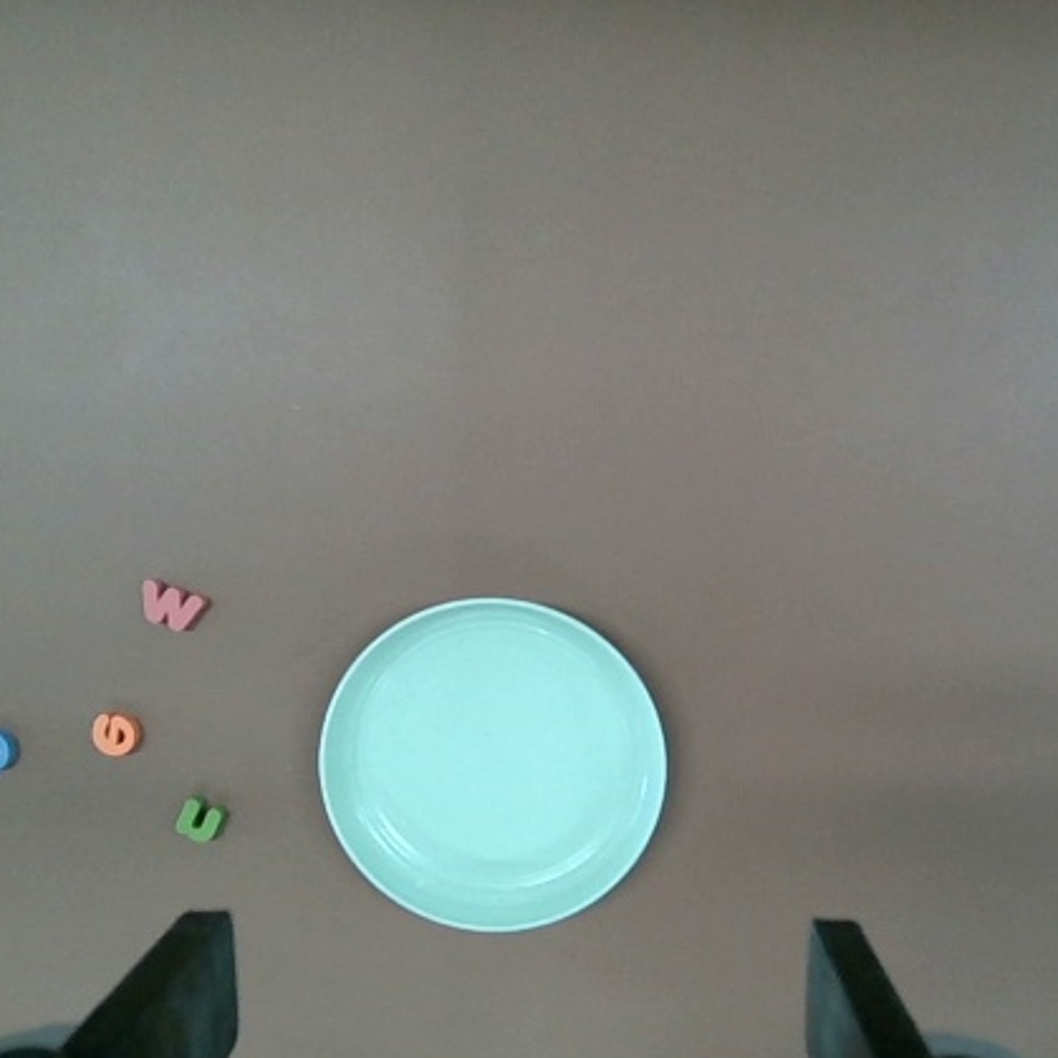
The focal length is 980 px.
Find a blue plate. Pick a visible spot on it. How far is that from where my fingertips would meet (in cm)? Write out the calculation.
Where the fingertips would meet: at (530, 940), depth ≈ 16.4 cm
Blue plate: at (491, 743), depth ≈ 57.7 cm
Ahead = object depth − fingertip depth = 57.7 − 16.4 = 41.3 cm
Right of the fingertips ≈ -5.0 cm
Down from the fingertips ≈ 3.4 cm
Total distance = √(ahead² + right² + down²) = √(41.3² + (-5.0)² + 3.4²) = 41.7 cm
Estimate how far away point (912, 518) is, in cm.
55.9
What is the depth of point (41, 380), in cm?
56.1
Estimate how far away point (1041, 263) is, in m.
0.540
